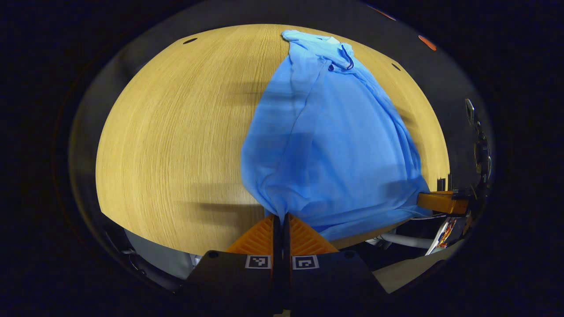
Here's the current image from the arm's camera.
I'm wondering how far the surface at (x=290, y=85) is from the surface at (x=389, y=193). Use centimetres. 25.4
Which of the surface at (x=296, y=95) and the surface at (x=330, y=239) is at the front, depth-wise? surface at (x=330, y=239)
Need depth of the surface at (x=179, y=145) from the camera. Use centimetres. 15.5
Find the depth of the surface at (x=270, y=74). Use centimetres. 19.6
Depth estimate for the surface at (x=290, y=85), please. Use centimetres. 19.1
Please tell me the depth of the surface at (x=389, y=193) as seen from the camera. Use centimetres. 17.6
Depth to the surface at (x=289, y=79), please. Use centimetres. 19.4
